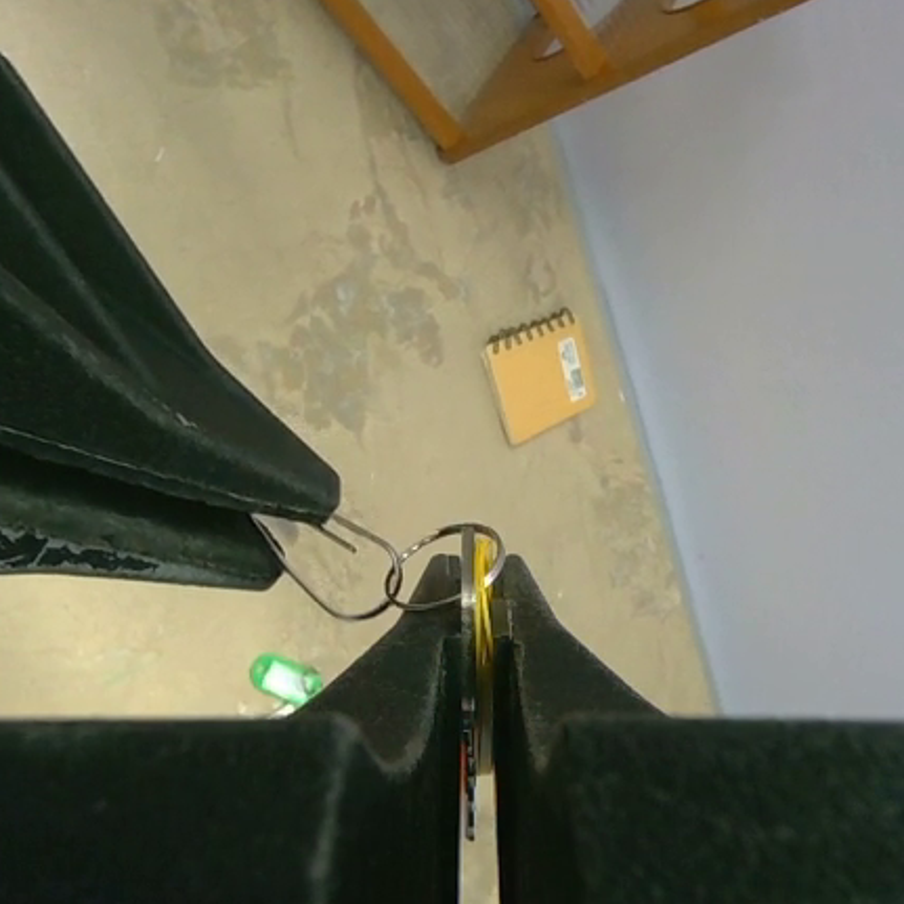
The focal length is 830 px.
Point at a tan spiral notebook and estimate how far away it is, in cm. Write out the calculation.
Pixel: (540, 380)
Opposite edges: (523, 325), (558, 424)
Size in the image = sqrt((558 - 523)^2 + (424 - 325)^2) = 105 px
Real size ≈ 8.4 cm
Distance = focal length * real size / size in the image = 830 * 8.4 / 105 = 66.4 cm
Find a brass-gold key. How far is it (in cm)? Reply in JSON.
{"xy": [483, 603], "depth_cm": 11.5}
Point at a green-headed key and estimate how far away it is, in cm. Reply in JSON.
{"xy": [284, 680], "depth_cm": 51.6}
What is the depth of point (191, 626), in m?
0.482
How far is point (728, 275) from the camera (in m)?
0.656
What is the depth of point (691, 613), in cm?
80.0
